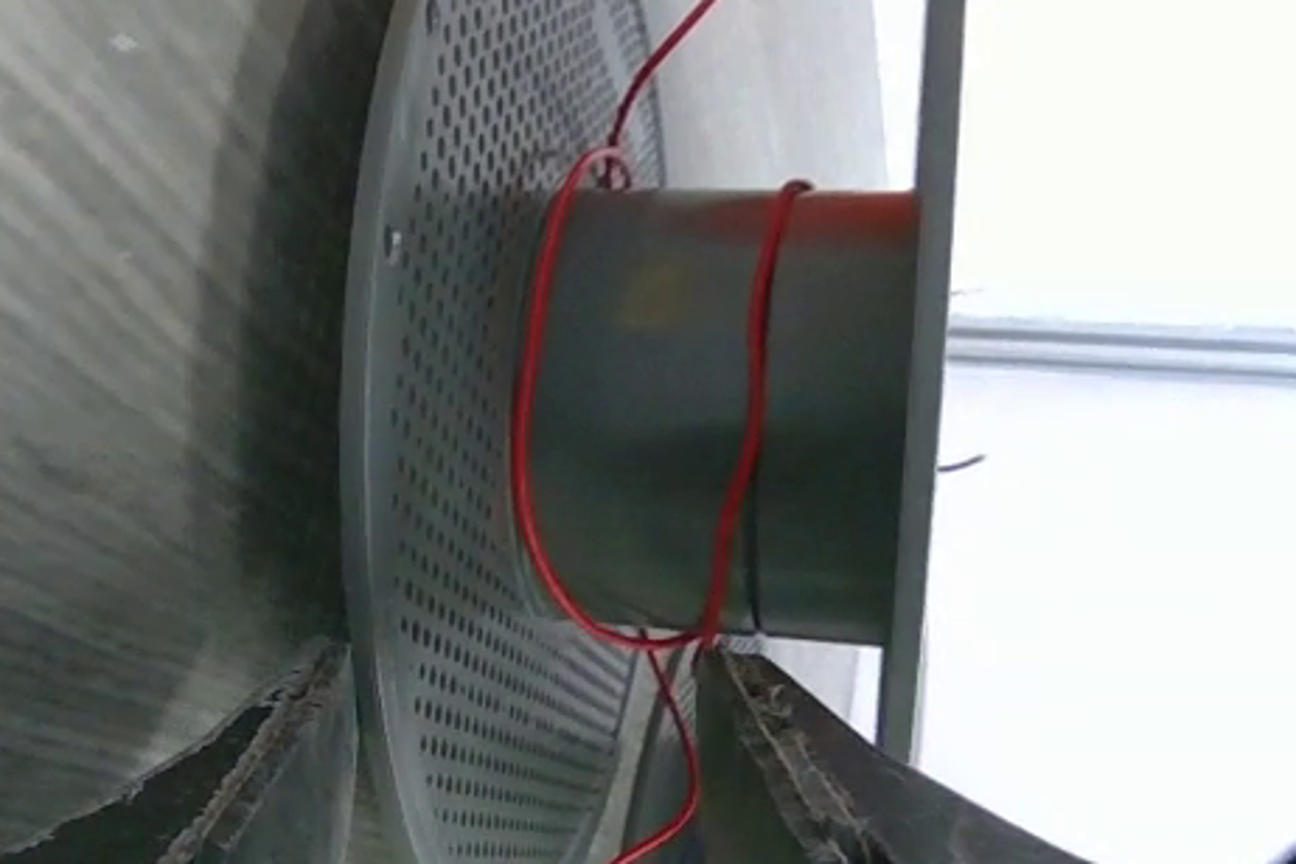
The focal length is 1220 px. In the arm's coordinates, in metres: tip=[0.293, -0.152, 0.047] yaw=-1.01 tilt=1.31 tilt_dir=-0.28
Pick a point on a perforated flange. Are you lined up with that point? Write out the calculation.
Perforated flange: at (497, 702)
Spot straight below the gripper: (263, 648)
Offset right in the image ≈ 0.050 m
Offset up in the image ≈ -0.022 m
Image right, in the arm's axes = (cos(yaw), sin(yaw)) = (cos(-1.01), sin(-1.01)) = (0.532, -0.847)
Image up, in the arm's axes = (-sin(yaw), cos(yaw)) = (0.847, 0.532)
Move = offset right × image right + offset up × image up = 0.050 × (0.532, -0.847) + (-0.022) × (0.847, 0.532) = (0.008, -0.054) m
New position = tip + move = (0.293, -0.152) + (0.008, -0.054) = (0.301, -0.206) m
Length of the move = √(0.008² + (-0.054)²) = 0.055 m
Lined up (within 0.02 m)? 0.055 ≥ 0.02, so no
